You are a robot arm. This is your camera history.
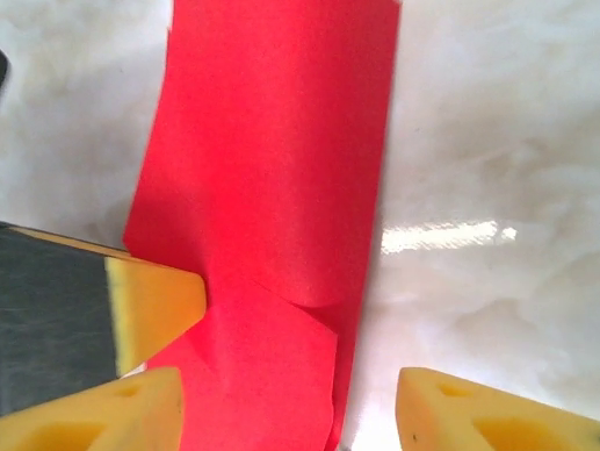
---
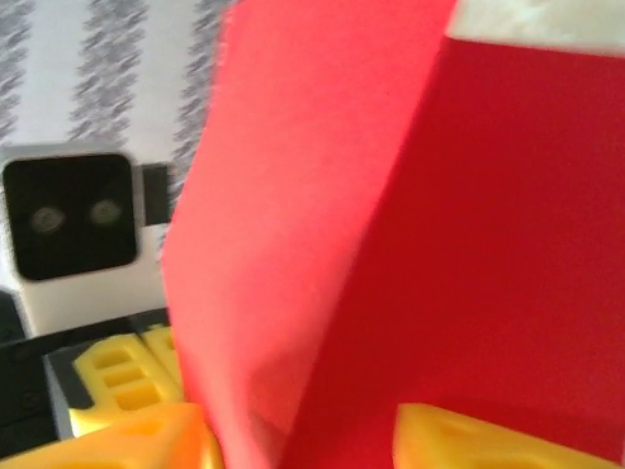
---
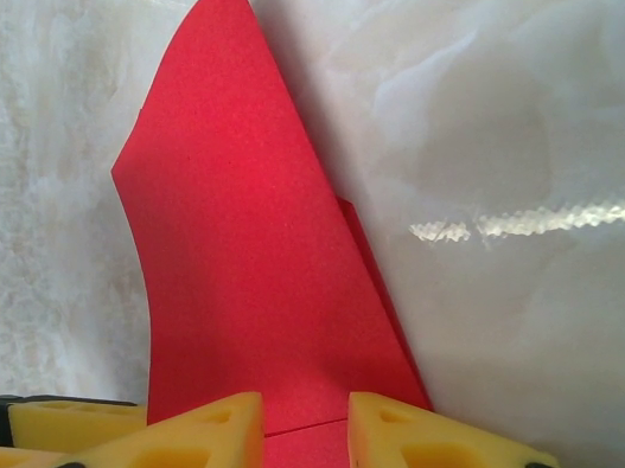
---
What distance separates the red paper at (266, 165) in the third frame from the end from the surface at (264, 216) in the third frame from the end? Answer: 17 millimetres
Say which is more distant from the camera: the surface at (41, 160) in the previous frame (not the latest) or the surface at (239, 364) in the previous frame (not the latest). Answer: the surface at (41, 160) in the previous frame (not the latest)
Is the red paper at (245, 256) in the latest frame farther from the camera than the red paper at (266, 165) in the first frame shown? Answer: no
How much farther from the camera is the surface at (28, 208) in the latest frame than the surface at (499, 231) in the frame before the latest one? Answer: 189 millimetres
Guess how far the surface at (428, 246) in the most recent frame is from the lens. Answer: 83 millimetres
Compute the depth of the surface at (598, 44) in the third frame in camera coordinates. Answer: 62 millimetres
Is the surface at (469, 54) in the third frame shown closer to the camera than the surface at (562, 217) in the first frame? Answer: yes
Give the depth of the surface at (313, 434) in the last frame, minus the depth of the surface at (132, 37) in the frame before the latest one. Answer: -588 millimetres
